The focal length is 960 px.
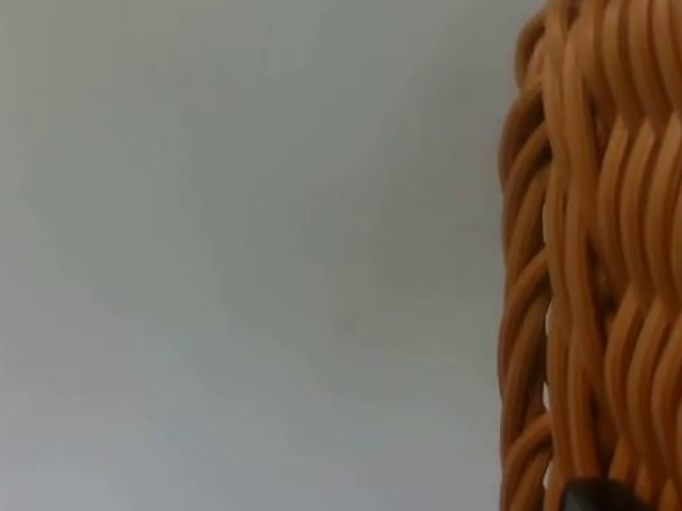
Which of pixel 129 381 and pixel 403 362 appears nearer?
pixel 129 381

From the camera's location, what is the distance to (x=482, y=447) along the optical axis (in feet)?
1.163

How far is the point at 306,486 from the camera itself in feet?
1.040

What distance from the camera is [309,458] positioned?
12.52 inches

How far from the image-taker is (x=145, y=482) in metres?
0.289

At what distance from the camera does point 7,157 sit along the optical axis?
27.5 cm

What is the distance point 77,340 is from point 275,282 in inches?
2.69

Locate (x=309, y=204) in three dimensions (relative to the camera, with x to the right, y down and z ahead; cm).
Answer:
(-1.1, -1.7, 32.5)

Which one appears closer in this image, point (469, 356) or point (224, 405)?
point (224, 405)

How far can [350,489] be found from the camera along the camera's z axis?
325mm

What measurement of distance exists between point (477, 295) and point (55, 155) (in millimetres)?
161

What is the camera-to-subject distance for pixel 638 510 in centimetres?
13.2

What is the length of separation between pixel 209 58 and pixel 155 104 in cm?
2.4

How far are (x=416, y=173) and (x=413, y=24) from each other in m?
0.054

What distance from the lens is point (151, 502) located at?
0.948 feet

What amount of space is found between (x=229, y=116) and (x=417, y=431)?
12.8cm

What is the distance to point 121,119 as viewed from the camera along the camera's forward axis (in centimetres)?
29.3

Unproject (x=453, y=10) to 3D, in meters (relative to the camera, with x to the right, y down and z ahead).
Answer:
(0.041, -0.090, 0.361)

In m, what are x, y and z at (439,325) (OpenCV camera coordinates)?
(0.036, 0.025, 0.349)

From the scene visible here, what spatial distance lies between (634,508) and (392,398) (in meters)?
0.206
